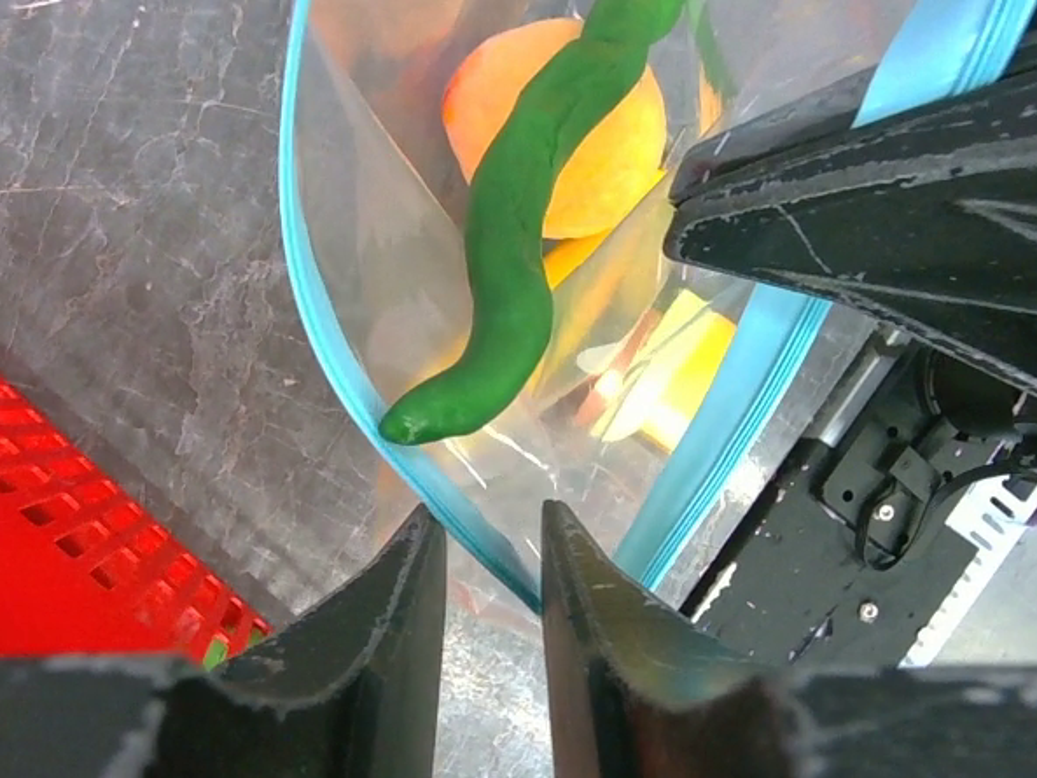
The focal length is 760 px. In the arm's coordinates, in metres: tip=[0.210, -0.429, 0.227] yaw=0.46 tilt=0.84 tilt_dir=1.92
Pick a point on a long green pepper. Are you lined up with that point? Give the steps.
Long green pepper: at (436, 406)
Where the gripper would land if it went straight down: (491, 516)
Offset right in the image ≈ -0.011 m
Offset up in the image ≈ 0.022 m
Image right, in the arm's axes = (cos(yaw), sin(yaw)) = (cos(0.46), sin(0.46)) = (0.896, 0.444)
Image up, in the arm's axes = (-sin(yaw), cos(yaw)) = (-0.444, 0.896)
Move = offset right × image right + offset up × image up = -0.011 × (0.896, 0.444) + 0.022 × (-0.444, 0.896) = (-0.020, 0.015) m
New position = tip + move = (0.210, -0.429) + (-0.020, 0.015) = (0.190, -0.414) m
Length of the move = √((-0.020)² + 0.015²) = 0.025 m
Lined up (within 0.02 m)? 0.025 ≥ 0.02, so no
